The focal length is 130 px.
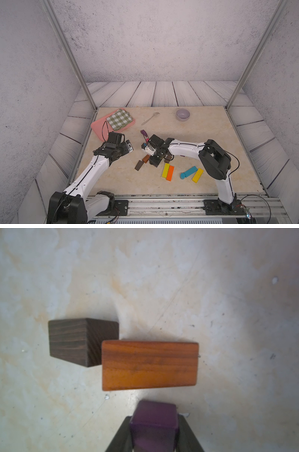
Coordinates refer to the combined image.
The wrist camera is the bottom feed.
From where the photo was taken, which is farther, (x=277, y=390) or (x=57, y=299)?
(x=57, y=299)

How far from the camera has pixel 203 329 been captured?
0.292 ft

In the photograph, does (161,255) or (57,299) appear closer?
(161,255)

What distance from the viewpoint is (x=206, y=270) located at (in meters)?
0.09

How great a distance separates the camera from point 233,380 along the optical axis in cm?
8.5

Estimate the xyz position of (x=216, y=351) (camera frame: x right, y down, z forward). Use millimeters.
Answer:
(48, 8, 87)

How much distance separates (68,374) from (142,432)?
8.4 cm

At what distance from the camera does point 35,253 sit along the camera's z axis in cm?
11.8

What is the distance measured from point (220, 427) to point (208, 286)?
96 millimetres

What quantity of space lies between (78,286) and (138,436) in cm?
11.5

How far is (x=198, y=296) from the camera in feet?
0.29

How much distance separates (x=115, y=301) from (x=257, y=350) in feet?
0.35

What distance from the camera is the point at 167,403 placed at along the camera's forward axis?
9.5 centimetres

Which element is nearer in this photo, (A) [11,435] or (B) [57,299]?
(B) [57,299]

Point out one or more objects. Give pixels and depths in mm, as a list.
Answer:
- purple wedge (153, 428): 73 mm
- orange-brown wedge (150, 365): 80 mm
- dark brown wedge (75, 340): 86 mm

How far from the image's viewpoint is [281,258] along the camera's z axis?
7.7 centimetres

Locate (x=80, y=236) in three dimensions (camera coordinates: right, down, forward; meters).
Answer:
(-0.054, -0.077, 0.107)

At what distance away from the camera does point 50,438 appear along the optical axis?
12.4 cm
